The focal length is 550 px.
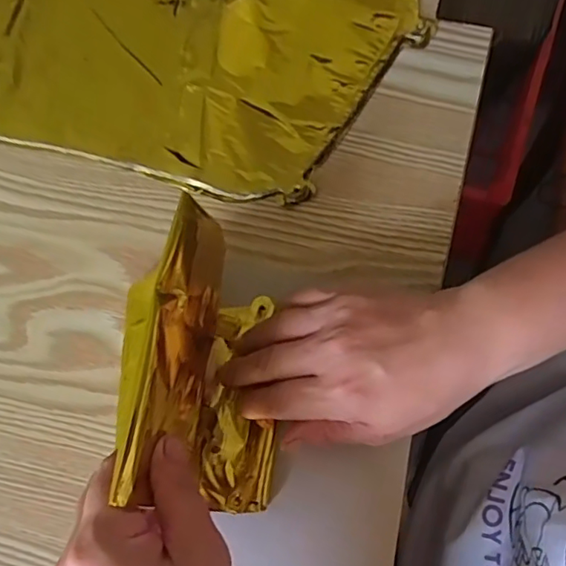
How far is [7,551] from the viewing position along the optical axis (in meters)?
0.308

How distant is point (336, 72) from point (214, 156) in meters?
0.108

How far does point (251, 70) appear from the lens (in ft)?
1.403

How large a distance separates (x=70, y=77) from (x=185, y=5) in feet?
0.335

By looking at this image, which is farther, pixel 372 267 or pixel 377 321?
pixel 372 267

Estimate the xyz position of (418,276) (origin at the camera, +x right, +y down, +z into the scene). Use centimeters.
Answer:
(8.7, -0.2, 35.3)

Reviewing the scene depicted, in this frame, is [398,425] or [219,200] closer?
[398,425]

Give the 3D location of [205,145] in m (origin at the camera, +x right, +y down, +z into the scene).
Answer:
(-0.050, -0.087, 0.400)

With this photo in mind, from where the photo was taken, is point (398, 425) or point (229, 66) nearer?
point (398, 425)

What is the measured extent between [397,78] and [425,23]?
48 millimetres

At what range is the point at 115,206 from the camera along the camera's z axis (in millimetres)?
400

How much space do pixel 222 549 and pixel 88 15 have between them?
0.402 m

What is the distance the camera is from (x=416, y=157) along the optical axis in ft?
1.284

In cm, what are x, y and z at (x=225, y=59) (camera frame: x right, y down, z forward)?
(-3.8, -15.0, 42.9)

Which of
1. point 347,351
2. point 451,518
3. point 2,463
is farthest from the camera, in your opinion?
point 451,518

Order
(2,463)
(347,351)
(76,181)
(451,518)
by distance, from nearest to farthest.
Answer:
(347,351)
(2,463)
(451,518)
(76,181)

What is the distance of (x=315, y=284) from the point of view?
35.8cm

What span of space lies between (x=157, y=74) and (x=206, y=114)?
5.4 cm

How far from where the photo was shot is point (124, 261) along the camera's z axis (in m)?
0.381

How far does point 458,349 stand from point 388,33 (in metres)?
0.262

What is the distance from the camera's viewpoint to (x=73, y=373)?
1.151ft

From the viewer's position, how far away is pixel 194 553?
0.217m

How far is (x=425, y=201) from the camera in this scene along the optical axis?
0.376 m
